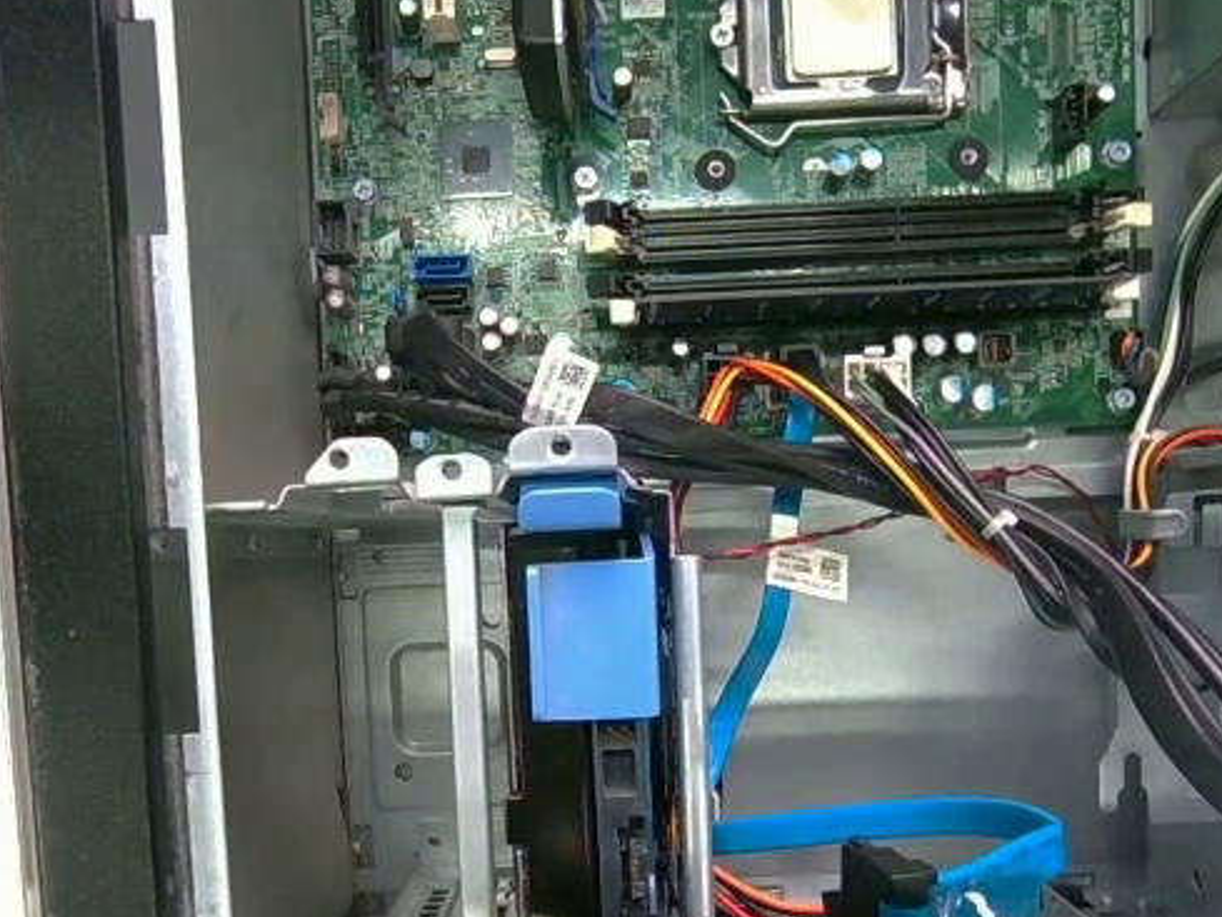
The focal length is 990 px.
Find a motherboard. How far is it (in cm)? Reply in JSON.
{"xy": [683, 178], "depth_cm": 29.5}
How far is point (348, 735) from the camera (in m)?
0.314
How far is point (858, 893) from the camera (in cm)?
17.0
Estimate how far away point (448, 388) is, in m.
0.250
